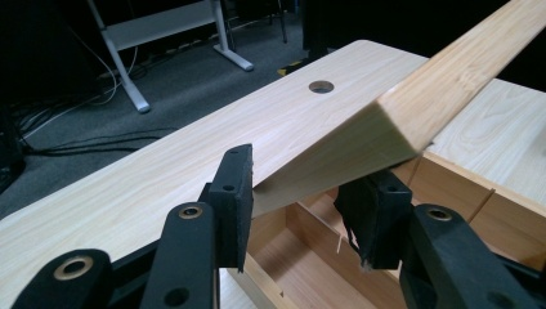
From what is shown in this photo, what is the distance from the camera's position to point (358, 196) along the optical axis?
8.9 centimetres

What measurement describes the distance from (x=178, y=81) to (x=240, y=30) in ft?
3.162

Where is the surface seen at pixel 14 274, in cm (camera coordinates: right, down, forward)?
(-29.0, 13.5, 31.2)

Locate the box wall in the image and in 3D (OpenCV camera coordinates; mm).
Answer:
(451, 187), at (185, 34, 289)

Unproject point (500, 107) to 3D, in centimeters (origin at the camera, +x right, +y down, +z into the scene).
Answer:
(38.6, -8.0, 47.1)

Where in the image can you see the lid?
[451,71]

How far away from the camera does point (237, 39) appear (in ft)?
7.886

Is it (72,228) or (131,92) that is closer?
(72,228)

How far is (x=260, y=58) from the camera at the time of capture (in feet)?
6.878

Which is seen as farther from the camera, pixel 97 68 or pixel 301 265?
pixel 97 68

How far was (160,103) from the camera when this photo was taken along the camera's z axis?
68.34 inches

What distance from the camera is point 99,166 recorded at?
1361 millimetres

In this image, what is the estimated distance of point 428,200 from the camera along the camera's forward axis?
12.54 inches

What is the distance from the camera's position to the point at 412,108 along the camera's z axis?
0.161 feet

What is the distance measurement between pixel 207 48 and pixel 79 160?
1.357 metres

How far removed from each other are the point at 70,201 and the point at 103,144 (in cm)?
126.9

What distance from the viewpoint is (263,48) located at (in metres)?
2.222

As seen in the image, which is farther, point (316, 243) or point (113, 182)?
point (113, 182)

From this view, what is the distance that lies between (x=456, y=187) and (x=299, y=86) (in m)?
0.356
